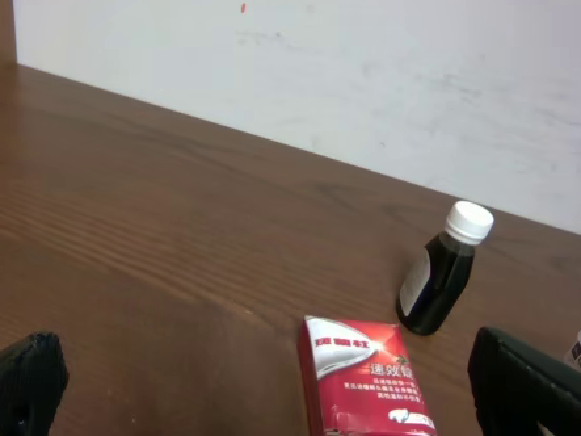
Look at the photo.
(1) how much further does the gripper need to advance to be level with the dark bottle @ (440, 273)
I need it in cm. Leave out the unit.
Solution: 19.9
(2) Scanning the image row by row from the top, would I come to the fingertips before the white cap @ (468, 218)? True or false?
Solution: false
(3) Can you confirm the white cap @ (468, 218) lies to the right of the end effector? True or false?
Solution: true
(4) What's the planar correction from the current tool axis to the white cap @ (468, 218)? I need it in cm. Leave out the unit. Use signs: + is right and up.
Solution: +15.4, -7.5
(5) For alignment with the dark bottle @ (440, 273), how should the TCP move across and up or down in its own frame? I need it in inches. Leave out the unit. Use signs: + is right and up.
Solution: +5.5, -4.8
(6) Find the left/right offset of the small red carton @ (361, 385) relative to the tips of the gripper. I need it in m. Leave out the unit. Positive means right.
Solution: +0.062
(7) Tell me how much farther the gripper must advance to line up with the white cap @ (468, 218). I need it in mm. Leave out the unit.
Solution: 201
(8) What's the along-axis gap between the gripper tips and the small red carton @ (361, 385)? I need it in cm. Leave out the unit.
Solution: 10.8
